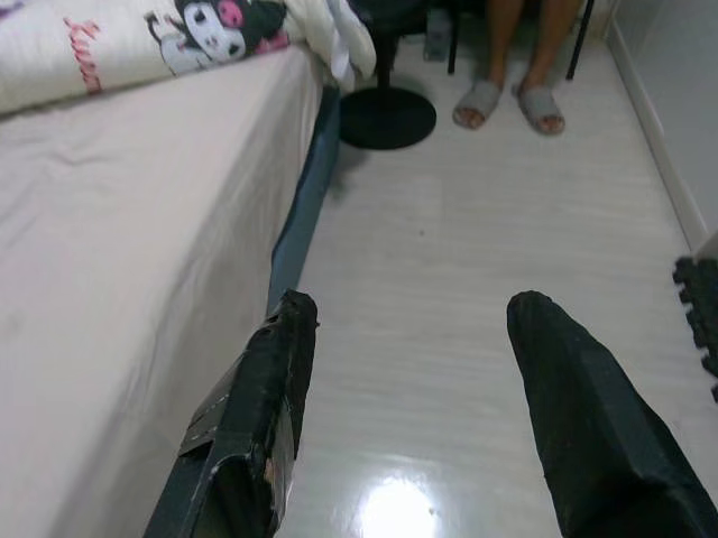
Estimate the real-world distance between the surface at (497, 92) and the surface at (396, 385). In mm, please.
The surface at (497, 92) and the surface at (396, 385) are 1005 millimetres apart.
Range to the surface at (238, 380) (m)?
The surface at (238, 380) is at a depth of 0.073 metres.
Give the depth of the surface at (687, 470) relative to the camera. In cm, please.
The surface at (687, 470) has a depth from the camera of 6.0 centimetres.
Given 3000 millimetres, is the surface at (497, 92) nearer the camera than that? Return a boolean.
True
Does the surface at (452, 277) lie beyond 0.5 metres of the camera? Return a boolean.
True
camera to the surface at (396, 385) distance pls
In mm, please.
The distance between the lens and the surface at (396, 385) is 874 millimetres.
